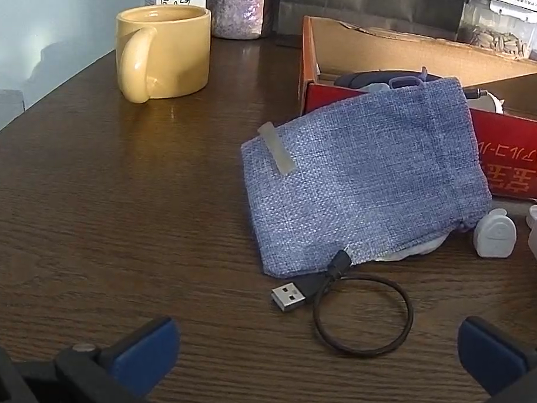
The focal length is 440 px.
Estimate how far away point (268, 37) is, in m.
0.616
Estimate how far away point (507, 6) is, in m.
0.518
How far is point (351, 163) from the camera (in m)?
0.251
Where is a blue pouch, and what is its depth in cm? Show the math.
Location: (388, 174)
Endpoints: (343, 100), (382, 255)
Size in pixels = sqrt((382 - 343)**2 + (255 - 100)**2) = 160 px
Actual size ~ 9.4 cm
Depth = focal length * actual size / size in pixels = 440 * 9.4 / 160 = 25.9 cm
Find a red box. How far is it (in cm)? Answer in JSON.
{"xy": [522, 150], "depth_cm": 28.1}
